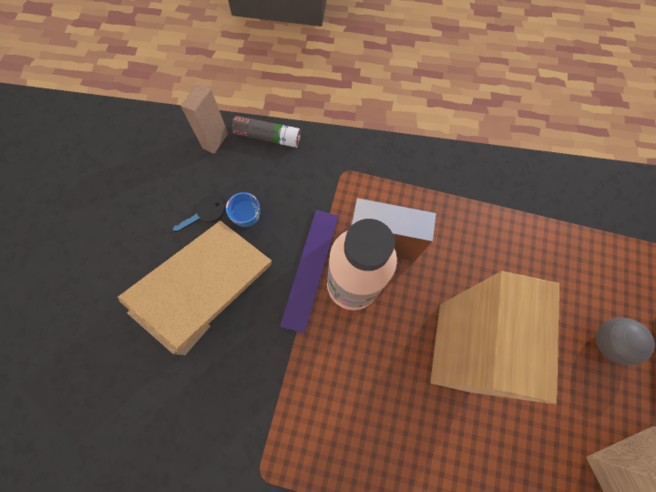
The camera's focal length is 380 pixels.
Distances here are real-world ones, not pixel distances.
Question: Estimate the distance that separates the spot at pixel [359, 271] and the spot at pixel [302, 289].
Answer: approximately 0.10 m

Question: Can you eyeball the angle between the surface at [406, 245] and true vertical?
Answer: approximately 0°

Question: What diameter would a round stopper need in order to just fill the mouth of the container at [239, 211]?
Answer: approximately 0.03 m

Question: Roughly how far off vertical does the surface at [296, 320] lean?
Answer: approximately 90°

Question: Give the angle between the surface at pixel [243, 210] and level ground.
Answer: approximately 0°

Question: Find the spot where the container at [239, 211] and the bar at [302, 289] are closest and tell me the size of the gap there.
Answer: approximately 0.05 m

